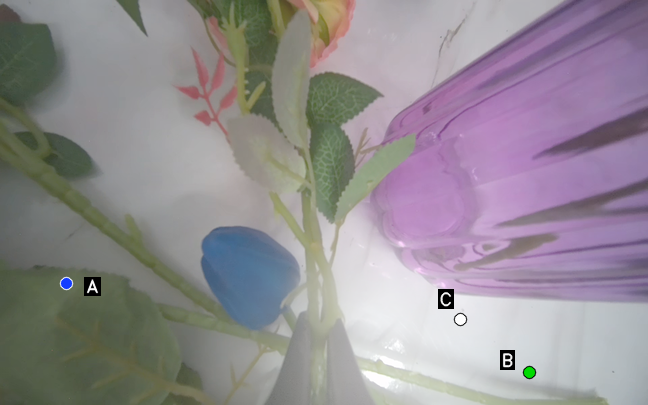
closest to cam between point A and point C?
Point A

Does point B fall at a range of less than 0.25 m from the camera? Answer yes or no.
Yes

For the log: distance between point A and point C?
0.185 m

